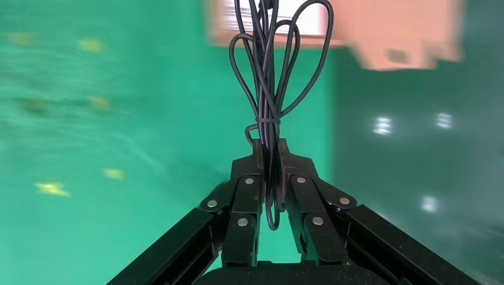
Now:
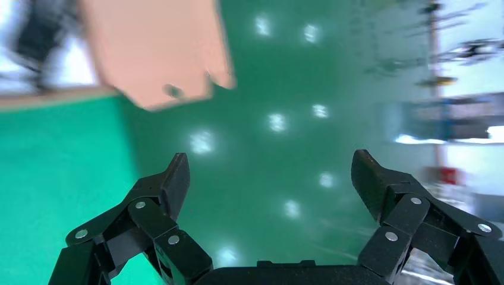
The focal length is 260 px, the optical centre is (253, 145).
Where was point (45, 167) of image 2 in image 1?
hidden
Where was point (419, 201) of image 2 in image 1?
on the gripper
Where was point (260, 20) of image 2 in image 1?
out of view
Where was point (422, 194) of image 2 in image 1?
on the gripper
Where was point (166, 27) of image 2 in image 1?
out of view
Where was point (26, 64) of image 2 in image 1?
out of view
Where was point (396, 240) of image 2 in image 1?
on the gripper
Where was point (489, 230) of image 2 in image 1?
on the gripper
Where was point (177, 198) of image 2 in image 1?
on the gripper
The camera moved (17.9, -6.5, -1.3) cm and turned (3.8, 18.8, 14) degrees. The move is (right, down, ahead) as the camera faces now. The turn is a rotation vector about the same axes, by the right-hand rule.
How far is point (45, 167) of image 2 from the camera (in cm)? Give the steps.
Match in image 1: hidden, so can't triangulate
Estimated depth ≈ 35.8 cm
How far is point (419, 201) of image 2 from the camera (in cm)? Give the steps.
Match in image 1: it moves with the camera, so can't triangulate
Estimated depth ≈ 9.8 cm
